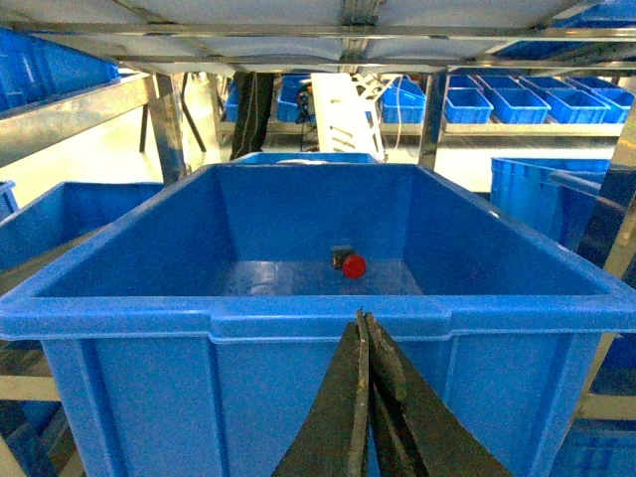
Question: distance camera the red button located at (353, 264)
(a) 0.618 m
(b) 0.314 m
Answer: a

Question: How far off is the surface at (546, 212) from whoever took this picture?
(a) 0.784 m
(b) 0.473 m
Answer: a

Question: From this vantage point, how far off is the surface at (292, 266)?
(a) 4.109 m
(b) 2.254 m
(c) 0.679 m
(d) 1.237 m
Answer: c

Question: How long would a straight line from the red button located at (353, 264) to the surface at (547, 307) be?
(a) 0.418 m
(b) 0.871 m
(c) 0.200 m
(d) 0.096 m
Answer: a

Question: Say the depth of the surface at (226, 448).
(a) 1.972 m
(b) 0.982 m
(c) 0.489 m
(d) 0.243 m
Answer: d

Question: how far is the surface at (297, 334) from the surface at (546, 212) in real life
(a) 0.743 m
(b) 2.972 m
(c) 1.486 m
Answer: a

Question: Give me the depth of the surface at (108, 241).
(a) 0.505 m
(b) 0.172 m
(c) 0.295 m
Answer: c

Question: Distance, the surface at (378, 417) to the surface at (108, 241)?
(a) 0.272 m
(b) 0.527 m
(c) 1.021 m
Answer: a

